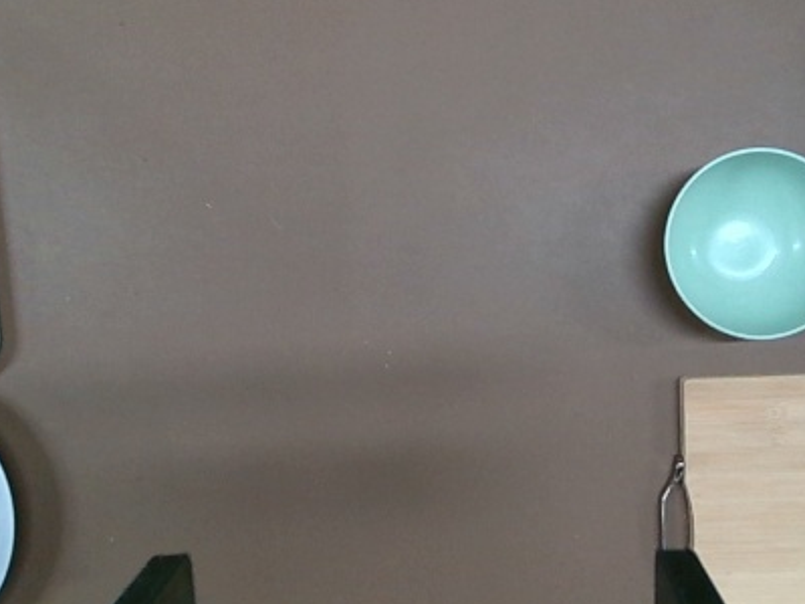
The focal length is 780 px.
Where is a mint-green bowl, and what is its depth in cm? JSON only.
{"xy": [759, 241], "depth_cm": 58.1}
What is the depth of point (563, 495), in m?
0.601
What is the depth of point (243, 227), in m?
0.611
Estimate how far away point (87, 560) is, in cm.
62.1
